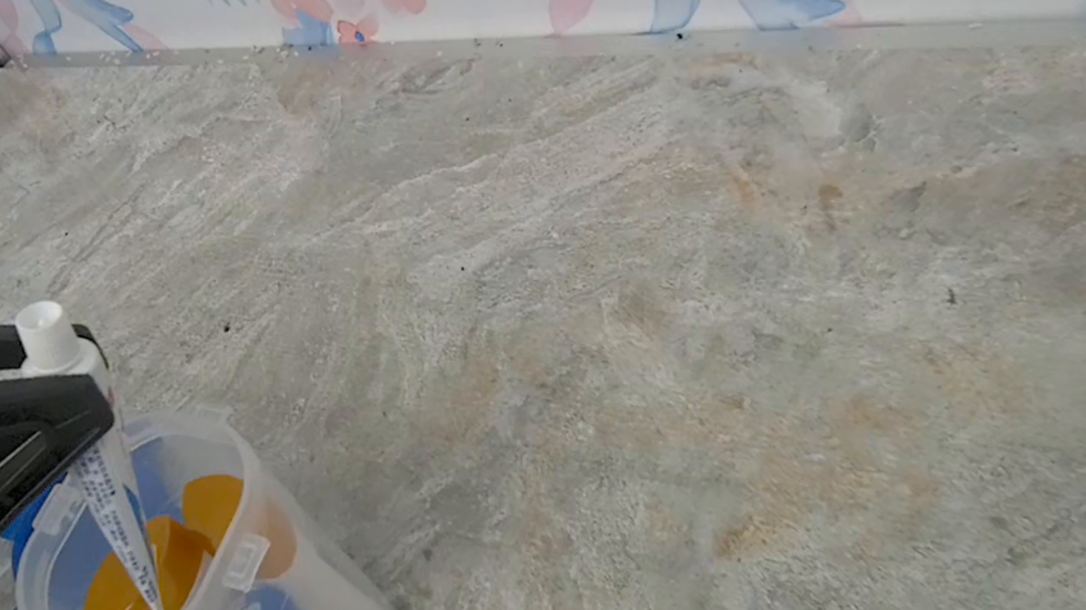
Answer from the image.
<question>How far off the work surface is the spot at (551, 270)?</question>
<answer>It's 0.0cm up.</answer>
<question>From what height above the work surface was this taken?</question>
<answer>The camera is at 34.9cm.</answer>
